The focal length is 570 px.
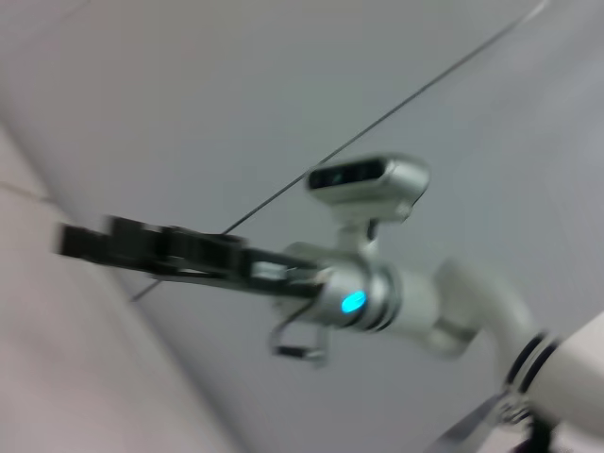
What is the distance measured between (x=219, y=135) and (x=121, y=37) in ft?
0.641

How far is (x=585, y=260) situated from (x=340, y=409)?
1.280ft

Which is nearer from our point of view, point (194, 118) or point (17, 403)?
point (17, 403)

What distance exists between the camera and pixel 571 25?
32.33 inches

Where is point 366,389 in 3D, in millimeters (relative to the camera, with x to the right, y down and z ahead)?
(94, 211, 765)

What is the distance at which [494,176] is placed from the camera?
31.59 inches

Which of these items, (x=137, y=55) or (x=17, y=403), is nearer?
(x=17, y=403)

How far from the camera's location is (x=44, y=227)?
28.25 inches

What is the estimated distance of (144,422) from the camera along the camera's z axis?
590 millimetres

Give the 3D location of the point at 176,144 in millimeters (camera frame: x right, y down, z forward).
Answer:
(-166, -119, 802)

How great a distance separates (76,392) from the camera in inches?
19.67

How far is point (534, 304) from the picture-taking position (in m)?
0.785

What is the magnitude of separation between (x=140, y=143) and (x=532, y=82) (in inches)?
21.83

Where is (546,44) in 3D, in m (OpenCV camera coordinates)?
(0.354, -0.261, 0.818)

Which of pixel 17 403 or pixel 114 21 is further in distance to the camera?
pixel 114 21

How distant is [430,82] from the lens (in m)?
0.814

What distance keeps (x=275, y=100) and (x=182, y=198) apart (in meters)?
0.189

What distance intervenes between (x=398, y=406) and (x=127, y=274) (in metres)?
0.403

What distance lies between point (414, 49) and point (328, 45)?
12.2cm

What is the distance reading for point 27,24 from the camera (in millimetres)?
810

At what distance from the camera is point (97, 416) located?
1.650 feet
